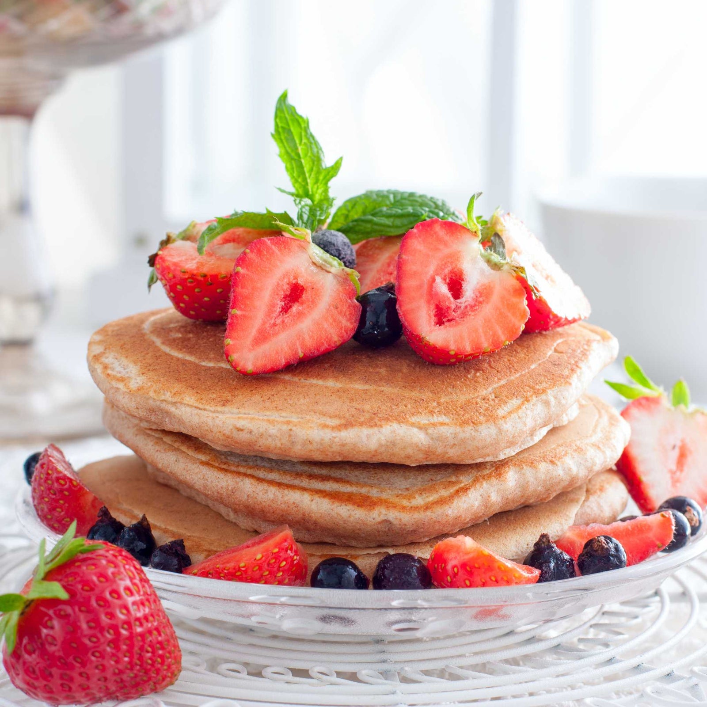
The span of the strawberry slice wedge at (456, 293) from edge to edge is 32mm.
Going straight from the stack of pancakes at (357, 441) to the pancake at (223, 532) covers 44mm.
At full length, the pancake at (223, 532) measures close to 122mm.
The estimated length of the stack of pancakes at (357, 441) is 112mm.
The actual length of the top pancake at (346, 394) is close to 105mm.
